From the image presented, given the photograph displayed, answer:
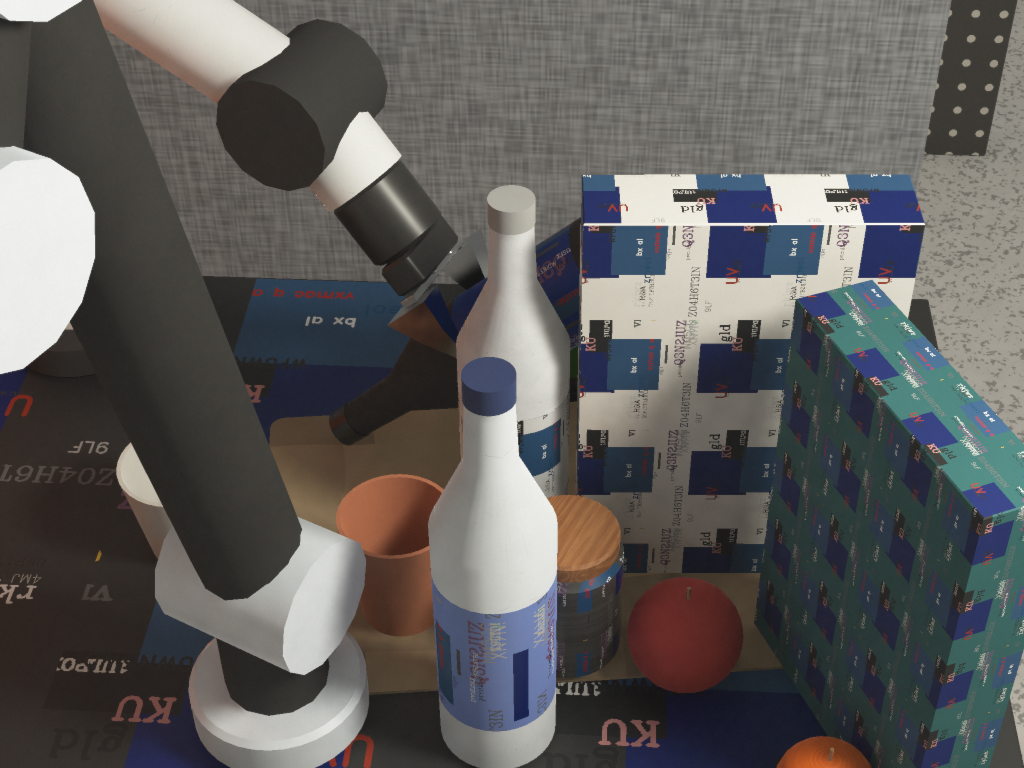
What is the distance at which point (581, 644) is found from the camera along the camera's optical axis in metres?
1.077

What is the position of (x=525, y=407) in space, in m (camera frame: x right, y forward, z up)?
(0.009, 1.072, -0.015)

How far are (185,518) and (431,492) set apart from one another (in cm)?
25.6

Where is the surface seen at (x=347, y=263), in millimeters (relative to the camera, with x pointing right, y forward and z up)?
(-167, 1653, 122)

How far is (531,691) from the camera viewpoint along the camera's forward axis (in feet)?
3.308

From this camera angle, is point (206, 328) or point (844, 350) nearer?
point (206, 328)

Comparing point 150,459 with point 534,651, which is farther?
point 534,651

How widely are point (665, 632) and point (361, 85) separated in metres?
0.429

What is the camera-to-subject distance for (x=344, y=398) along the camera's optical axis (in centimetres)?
133.1

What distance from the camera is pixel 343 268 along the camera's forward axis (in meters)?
1.657

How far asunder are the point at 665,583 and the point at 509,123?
0.597m

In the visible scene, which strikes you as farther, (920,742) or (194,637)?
(194,637)

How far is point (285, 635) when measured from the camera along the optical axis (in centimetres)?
95.4

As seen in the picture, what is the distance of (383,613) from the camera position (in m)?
1.116

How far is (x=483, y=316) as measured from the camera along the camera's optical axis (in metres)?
1.052

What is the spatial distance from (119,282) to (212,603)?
286 millimetres

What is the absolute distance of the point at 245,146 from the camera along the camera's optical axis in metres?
1.129
